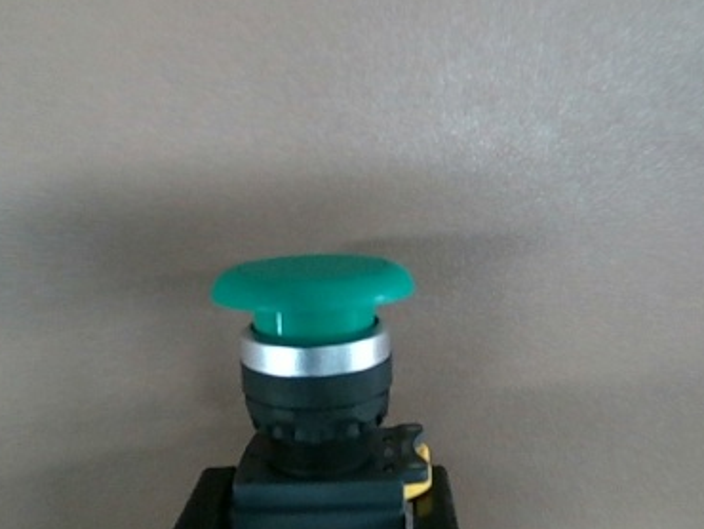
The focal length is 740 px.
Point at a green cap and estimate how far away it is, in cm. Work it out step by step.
Location: (318, 299)
Edge pixels: (218, 303), (408, 296)
Size in the image = sqrt((408 - 218)^2 + (303 - 296)^2) = 190 px
Real size: about 3.7 cm
Depth = focal length * real size / size in the image = 740 * 3.7 / 190 = 14.4 cm
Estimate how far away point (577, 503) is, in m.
0.178
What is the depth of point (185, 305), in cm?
17.5
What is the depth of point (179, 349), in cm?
17.6
